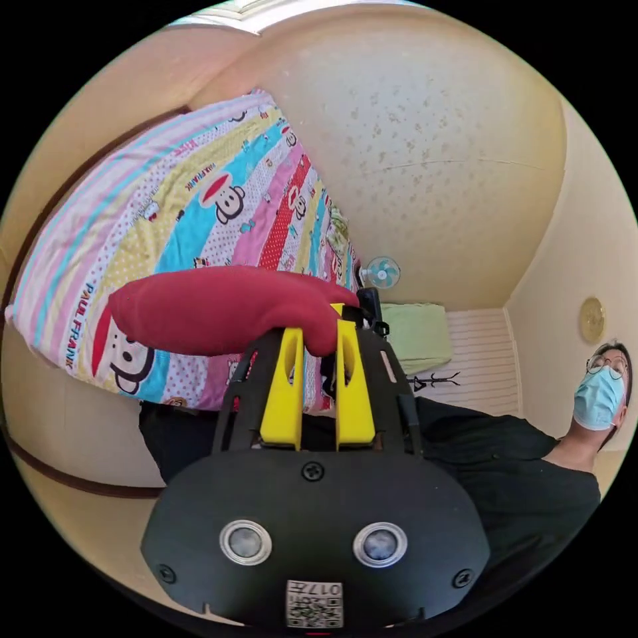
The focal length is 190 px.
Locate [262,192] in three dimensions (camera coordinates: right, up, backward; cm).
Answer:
(-25.9, 58.2, -67.6)

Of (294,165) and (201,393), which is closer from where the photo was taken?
(201,393)

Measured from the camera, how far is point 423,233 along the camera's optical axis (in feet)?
5.231

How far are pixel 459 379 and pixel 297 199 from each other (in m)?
3.272

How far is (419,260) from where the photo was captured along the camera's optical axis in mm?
1938

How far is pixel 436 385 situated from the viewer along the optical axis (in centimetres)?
262.2

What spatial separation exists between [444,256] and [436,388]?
6.663 ft

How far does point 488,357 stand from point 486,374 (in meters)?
0.284

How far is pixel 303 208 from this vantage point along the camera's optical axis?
1.001 meters

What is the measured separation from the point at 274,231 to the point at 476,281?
2.705 metres

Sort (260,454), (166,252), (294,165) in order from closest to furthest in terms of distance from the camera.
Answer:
(260,454) → (166,252) → (294,165)

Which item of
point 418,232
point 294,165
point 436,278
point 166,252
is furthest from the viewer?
point 436,278

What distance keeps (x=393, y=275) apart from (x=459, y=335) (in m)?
1.967

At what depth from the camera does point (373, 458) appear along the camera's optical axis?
0.050m

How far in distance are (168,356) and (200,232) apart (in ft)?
1.168

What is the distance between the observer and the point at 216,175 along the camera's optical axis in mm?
453

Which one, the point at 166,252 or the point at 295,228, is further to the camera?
the point at 295,228

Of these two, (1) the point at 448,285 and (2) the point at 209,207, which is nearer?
(2) the point at 209,207

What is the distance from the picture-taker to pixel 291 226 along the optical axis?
88.2cm

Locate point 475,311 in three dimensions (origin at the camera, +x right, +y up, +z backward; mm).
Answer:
(2765, 256, -2690)

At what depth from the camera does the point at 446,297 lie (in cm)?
251.5

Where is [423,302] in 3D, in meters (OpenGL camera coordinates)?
(1.614, 0.374, -2.716)

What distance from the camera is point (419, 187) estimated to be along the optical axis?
3.828ft
